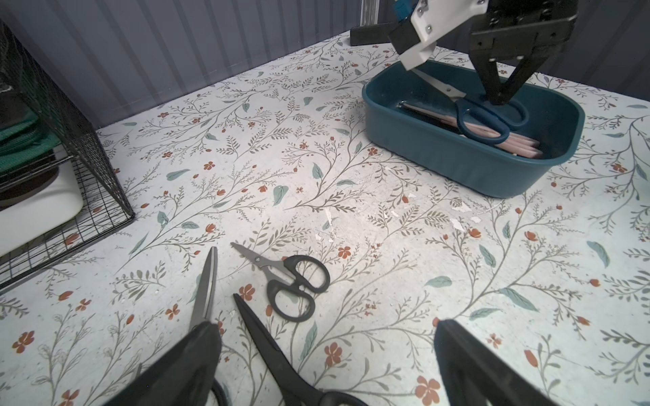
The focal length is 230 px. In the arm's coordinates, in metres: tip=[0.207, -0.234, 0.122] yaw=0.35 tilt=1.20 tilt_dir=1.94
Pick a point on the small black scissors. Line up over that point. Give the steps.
Small black scissors: at (291, 285)
Spot straight below the gripper: (334, 371)
Offset right in the image ≈ -0.038 m
Offset up in the image ≈ 0.063 m
Image right, in the arm's axes = (cos(yaw), sin(yaw)) = (cos(0.35), sin(0.35)) = (0.939, 0.343)
Image up, in the arm's axes = (-sin(yaw), cos(yaw)) = (-0.343, 0.939)
Move = offset right · image right + offset up · image up = -0.038 · (0.939, 0.343) + 0.063 · (-0.343, 0.939) = (-0.057, 0.046) m
New position = tip + move = (0.207, -0.234) + (-0.057, 0.046) = (0.150, -0.188) m
Length of the move = √((-0.057)² + 0.046²) = 0.073 m
Lined up before moving (within 0.02 m)? 0.073 ≥ 0.02, so no
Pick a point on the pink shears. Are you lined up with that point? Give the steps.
Pink shears: at (516, 145)
Spot straight below the gripper: (334, 371)
Offset right in the image ≈ 0.241 m
Offset up in the image ≈ 0.217 m
Image right, in the arm's axes = (cos(yaw), sin(yaw)) = (cos(0.35), sin(0.35)) = (0.939, 0.343)
Image up, in the arm's axes = (-sin(yaw), cos(yaw)) = (-0.343, 0.939)
Move = offset right · image right + offset up · image up = 0.241 · (0.939, 0.343) + 0.217 · (-0.343, 0.939) = (0.152, 0.286) m
New position = tip + move = (0.207, -0.234) + (0.152, 0.286) = (0.359, 0.052) m
Length of the move = √(0.152² + 0.286²) = 0.324 m
Lined up (within 0.02 m)? 0.324 ≥ 0.02, so no
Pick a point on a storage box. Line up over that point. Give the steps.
Storage box: at (456, 158)
Spot straight below the gripper: (334, 371)
Offset right in the image ≈ 0.146 m
Offset up in the image ≈ 0.181 m
Image right, in the arm's axes = (cos(yaw), sin(yaw)) = (cos(0.35), sin(0.35)) = (0.939, 0.343)
Image up, in the arm's axes = (-sin(yaw), cos(yaw)) = (-0.343, 0.939)
Move = offset right · image right + offset up · image up = 0.146 · (0.939, 0.343) + 0.181 · (-0.343, 0.939) = (0.075, 0.220) m
New position = tip + move = (0.207, -0.234) + (0.075, 0.220) = (0.282, -0.014) m
Length of the move = √(0.075² + 0.220²) = 0.232 m
Lined up before moving (within 0.02 m)? 0.232 ≥ 0.02, so no
